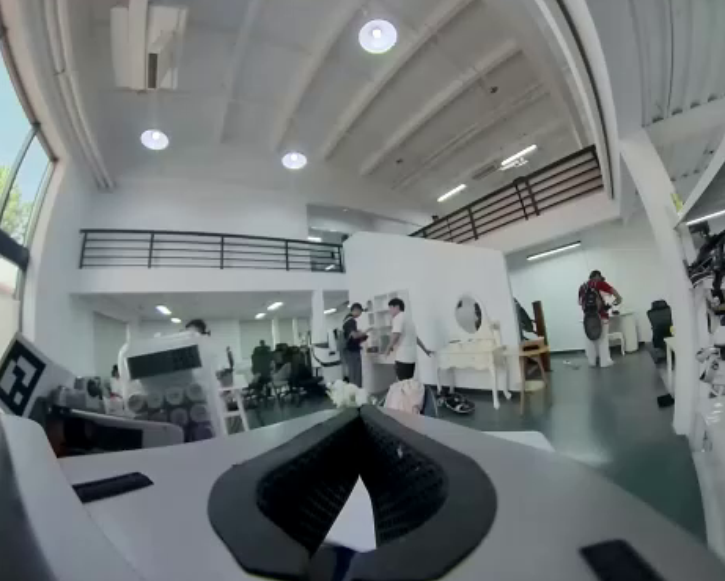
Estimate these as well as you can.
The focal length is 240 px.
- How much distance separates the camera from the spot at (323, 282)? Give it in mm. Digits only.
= 5594
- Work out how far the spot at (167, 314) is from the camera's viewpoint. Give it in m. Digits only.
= 4.720
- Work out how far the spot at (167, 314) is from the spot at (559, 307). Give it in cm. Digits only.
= 893.1
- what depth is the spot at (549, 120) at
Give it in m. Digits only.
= 4.562
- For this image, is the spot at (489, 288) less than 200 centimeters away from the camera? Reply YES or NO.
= NO
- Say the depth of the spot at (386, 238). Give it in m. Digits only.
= 4.855
